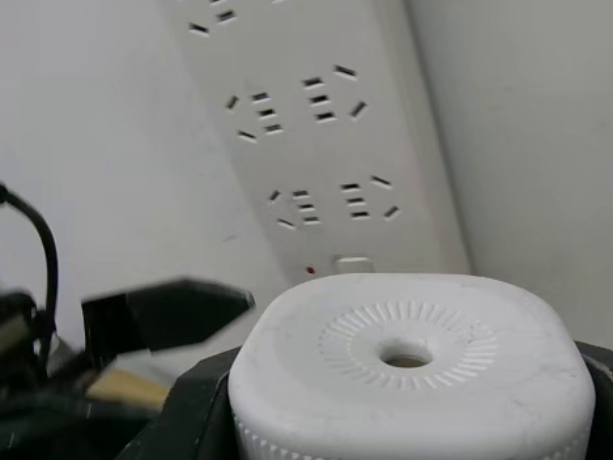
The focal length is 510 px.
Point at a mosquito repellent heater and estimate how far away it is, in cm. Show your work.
Location: (414, 408)
Opposite edges: (239, 446), (584, 446)
Size in the image = 584 − 239 = 345 px
Actual size ≈ 4.8 cm
Depth = focal length × actual size / size in the image = 510 × 4.8 / 345 = 7.1 cm
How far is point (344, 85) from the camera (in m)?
0.182
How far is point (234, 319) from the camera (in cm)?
19.8
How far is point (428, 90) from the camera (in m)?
0.194
